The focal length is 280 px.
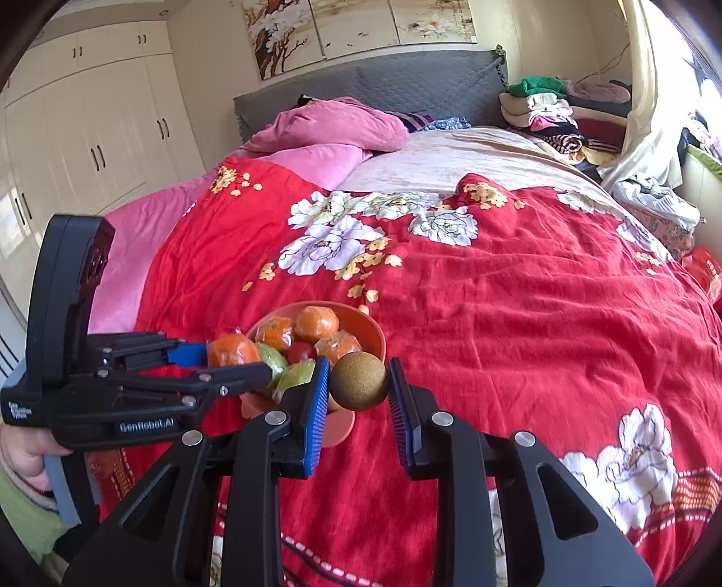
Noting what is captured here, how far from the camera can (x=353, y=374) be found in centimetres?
10.8

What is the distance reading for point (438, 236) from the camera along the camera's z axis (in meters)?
0.36

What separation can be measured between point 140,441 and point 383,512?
0.475 ft

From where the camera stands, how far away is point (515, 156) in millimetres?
715

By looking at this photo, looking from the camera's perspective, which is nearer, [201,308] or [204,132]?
[201,308]

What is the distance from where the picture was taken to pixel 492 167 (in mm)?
651

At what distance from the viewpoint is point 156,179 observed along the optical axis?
6.072ft

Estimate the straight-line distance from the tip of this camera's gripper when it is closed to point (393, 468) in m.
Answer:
0.09

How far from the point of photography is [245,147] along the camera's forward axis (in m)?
0.93

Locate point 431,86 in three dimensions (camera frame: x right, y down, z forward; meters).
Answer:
(0.504, -1.439, 1.442)

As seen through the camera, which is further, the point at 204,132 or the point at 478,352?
the point at 204,132

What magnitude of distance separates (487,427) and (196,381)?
17.9 centimetres

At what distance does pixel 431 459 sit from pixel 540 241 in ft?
1.16

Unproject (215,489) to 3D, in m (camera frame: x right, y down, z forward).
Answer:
(-0.043, 0.058, 0.060)

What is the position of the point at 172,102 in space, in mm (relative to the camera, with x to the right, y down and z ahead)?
(-1831, -1913, 1746)

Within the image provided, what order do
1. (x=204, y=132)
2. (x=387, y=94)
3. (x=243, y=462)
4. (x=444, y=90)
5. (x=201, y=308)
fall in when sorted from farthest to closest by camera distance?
(x=204, y=132), (x=387, y=94), (x=444, y=90), (x=201, y=308), (x=243, y=462)

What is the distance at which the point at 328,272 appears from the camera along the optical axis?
34.9 cm

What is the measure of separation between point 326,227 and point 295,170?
20.4cm

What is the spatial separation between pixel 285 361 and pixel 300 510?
13.4 cm

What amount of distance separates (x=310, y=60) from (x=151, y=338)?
2.38 m

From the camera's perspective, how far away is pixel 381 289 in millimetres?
299

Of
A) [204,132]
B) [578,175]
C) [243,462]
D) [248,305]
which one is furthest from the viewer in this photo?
[204,132]

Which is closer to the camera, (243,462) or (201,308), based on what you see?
(243,462)

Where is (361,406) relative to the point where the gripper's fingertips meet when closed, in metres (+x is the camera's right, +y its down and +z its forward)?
(0.000, 0.008, -0.023)

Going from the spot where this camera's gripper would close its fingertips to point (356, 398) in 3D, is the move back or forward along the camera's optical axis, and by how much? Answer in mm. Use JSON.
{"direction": "back", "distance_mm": 24}

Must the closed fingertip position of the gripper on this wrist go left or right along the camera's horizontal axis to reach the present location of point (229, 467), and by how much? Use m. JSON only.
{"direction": "left", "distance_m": 0.038}

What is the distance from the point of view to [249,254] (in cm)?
45.0
